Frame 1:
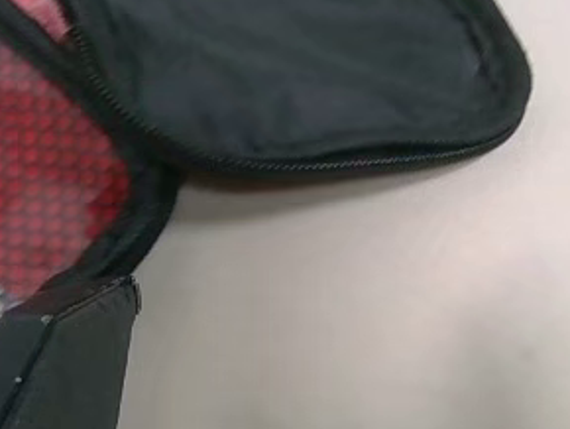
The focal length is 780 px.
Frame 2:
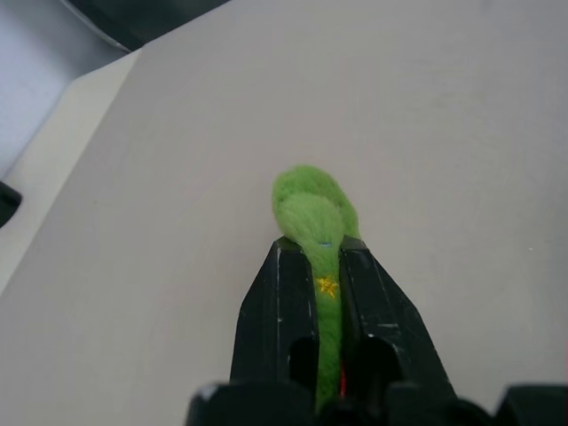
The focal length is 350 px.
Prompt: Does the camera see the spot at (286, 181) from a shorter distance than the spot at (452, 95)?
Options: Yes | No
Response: Yes

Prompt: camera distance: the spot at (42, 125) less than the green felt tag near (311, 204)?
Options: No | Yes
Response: No

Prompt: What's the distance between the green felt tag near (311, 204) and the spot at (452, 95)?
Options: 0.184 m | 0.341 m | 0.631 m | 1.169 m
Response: 0.184 m

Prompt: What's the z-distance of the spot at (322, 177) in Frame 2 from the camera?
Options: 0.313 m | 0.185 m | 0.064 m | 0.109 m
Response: 0.109 m

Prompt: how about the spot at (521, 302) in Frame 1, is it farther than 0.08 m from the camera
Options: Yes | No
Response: Yes

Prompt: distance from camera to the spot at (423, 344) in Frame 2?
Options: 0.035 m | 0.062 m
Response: 0.062 m

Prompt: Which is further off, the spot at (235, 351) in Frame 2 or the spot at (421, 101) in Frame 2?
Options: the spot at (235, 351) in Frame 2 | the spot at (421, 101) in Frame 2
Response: the spot at (421, 101) in Frame 2

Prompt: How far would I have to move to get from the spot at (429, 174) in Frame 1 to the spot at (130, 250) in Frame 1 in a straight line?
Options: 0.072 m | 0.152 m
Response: 0.072 m

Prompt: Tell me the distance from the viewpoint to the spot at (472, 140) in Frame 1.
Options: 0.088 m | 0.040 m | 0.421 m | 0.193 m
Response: 0.193 m

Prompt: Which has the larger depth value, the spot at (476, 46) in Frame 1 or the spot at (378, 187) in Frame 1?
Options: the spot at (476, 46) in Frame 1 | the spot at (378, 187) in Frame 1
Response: the spot at (476, 46) in Frame 1

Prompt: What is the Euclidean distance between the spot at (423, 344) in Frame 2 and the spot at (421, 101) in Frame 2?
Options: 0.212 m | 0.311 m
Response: 0.212 m

